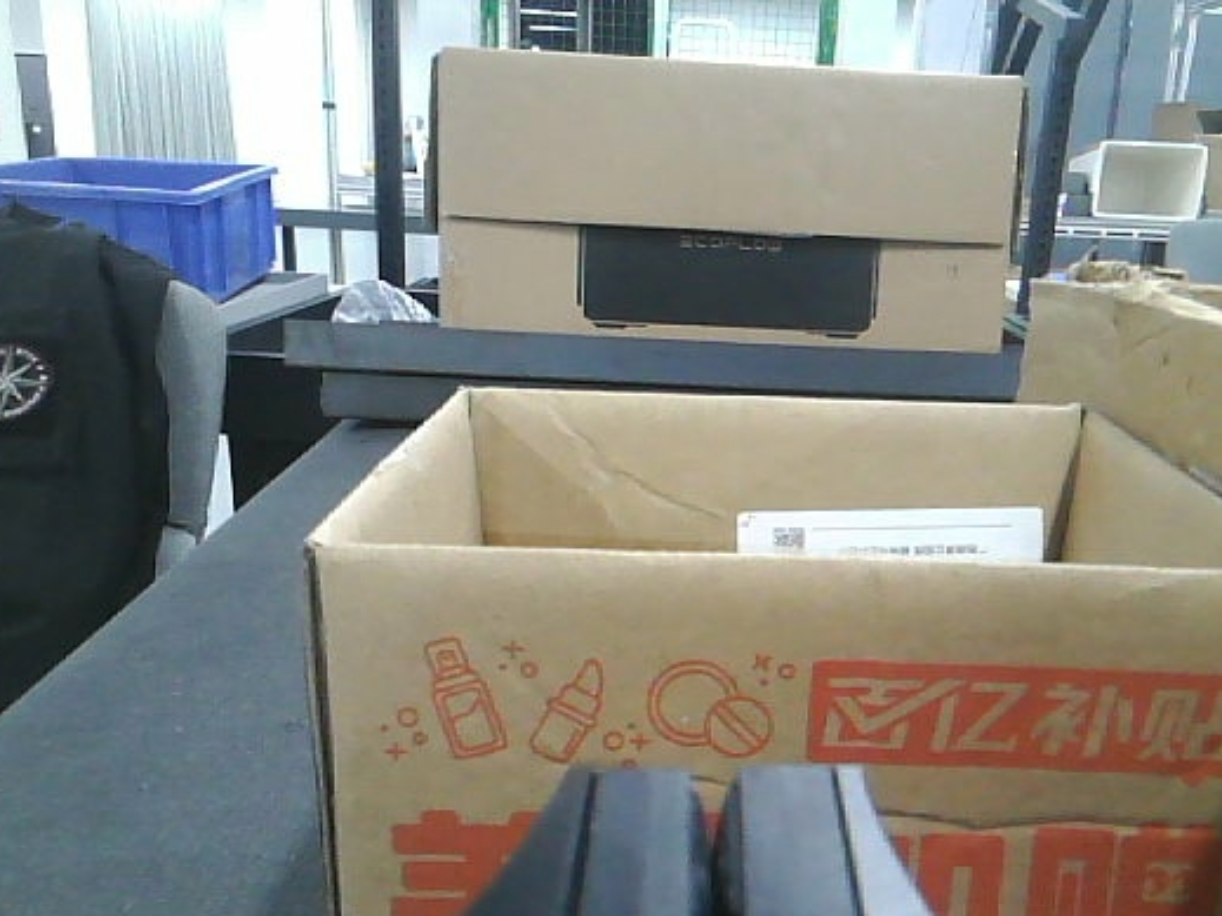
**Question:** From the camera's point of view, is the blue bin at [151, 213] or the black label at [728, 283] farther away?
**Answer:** The blue bin

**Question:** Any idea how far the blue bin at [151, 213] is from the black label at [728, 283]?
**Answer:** 91.2 cm

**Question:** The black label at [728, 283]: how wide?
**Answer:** 8.0 cm

